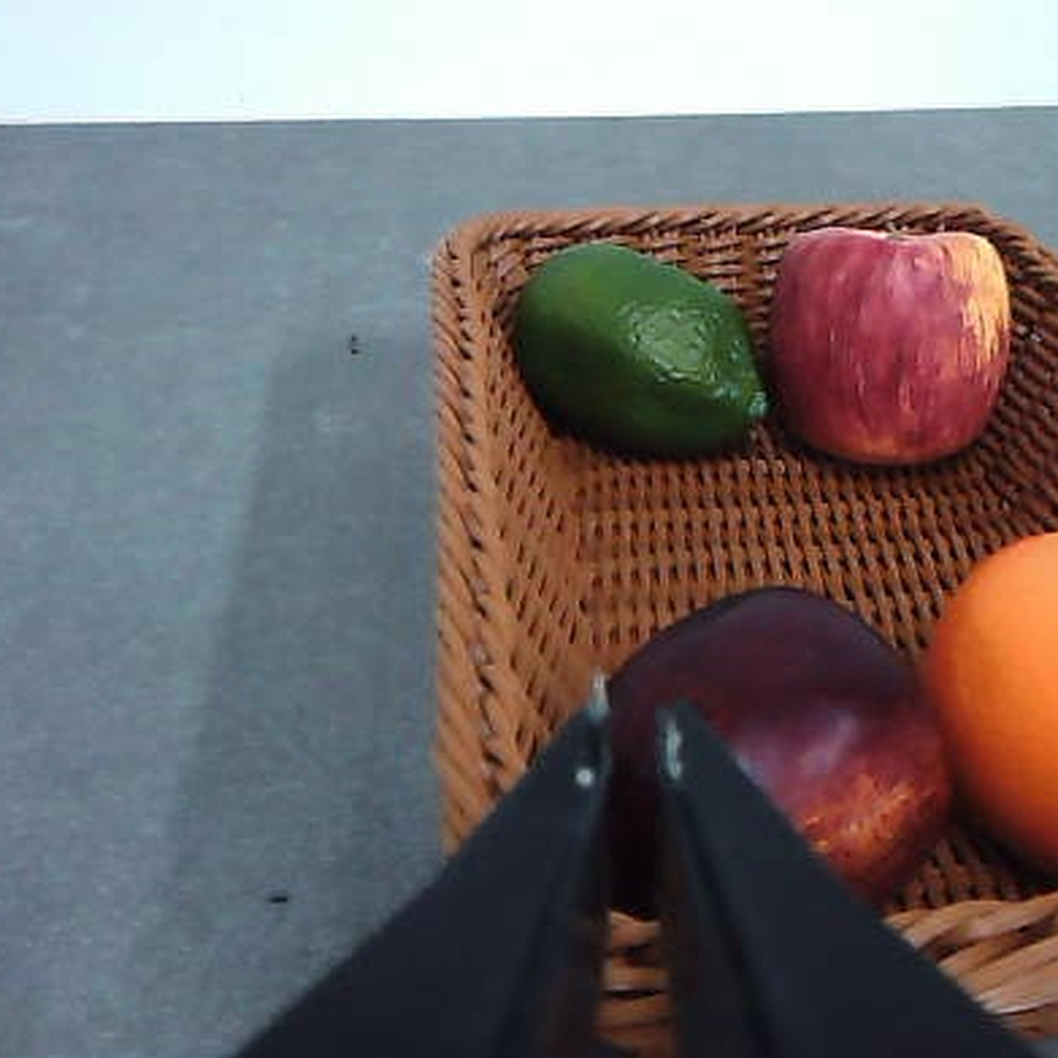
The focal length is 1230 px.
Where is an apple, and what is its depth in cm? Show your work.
Pixel: (886, 326)
Edge pixels: (772, 342), (1007, 352)
Span in the image = sqrt((1007 - 772)^2 + (352 - 342)^2) = 235 px
Physical span ≈ 6.7 cm
Depth = focal length * physical span / span in the image = 1230 * 6.7 / 235 = 35.1 cm
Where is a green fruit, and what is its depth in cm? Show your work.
Pixel: (631, 353)
Edge pixels: (520, 297), (759, 417)
Span in the image = sqrt((759 - 520)^2 + (417 - 297)^2) = 267 px
Physical span ≈ 8.1 cm
Depth = focal length * physical span / span in the image = 1230 * 8.1 / 267 = 37.3 cm
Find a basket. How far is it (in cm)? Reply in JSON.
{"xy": [572, 545], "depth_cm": 33.4}
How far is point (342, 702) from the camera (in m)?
0.303
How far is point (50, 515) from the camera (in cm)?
36.5
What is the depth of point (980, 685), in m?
0.230
